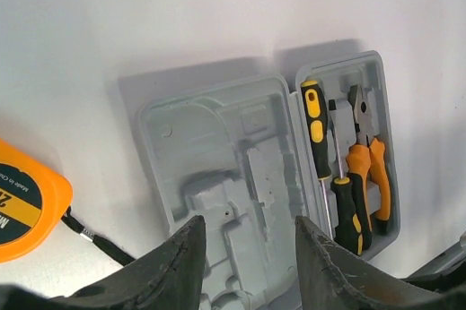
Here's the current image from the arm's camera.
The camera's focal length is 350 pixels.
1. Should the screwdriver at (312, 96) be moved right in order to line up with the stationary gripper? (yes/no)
no
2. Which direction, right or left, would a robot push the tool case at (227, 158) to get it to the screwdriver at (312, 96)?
right
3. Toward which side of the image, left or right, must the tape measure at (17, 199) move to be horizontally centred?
right
